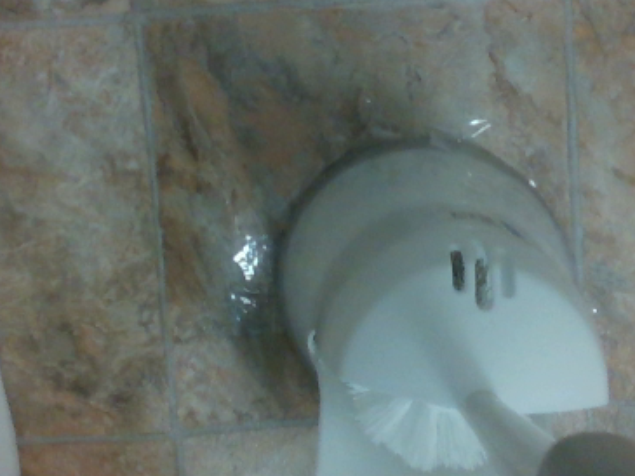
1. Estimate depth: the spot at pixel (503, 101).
Close to 19.4 in.
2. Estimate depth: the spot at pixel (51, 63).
Close to 19.5 in.
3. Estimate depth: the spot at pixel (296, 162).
Close to 19.6 in.
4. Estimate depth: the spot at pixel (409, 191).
Close to 16.9 in.
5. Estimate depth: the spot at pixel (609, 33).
Close to 19.1 in.
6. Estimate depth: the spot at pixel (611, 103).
Close to 19.3 in.
